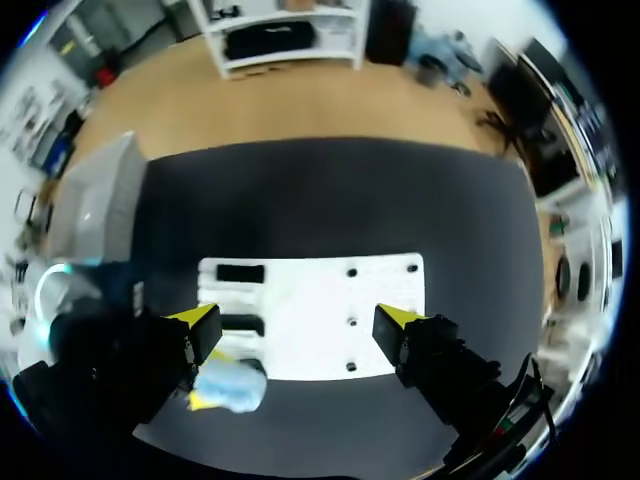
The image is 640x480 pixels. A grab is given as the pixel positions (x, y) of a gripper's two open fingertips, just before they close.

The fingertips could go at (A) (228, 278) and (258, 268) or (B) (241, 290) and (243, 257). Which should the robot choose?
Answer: B

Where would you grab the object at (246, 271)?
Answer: [[242, 290], [243, 257]]

